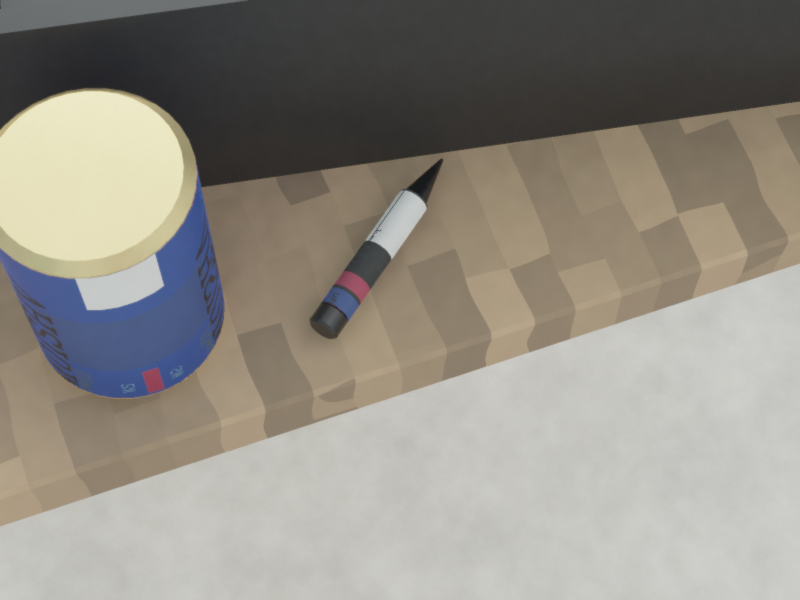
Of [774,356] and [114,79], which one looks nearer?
[114,79]

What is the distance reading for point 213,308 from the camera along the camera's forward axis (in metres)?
0.615

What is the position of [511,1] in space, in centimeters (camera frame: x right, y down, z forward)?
(4.1, -10.9, 59.3)

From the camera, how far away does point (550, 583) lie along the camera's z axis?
156.3 cm

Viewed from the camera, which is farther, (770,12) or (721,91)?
(721,91)

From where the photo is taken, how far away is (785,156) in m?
0.679

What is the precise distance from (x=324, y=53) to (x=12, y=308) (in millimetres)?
163

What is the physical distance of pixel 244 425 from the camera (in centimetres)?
63.3

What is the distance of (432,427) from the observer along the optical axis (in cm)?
163.4

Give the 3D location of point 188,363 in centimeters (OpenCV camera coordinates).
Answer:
(-8.0, 2.4, 62.0)

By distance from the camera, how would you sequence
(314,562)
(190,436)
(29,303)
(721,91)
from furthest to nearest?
(314,562), (721,91), (190,436), (29,303)

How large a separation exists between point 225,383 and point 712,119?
233mm

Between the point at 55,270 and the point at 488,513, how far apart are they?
43.35 inches

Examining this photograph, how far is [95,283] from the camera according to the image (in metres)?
0.538

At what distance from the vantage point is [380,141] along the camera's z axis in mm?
663

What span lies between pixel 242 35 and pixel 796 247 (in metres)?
0.247

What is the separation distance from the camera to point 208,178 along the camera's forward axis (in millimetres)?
666
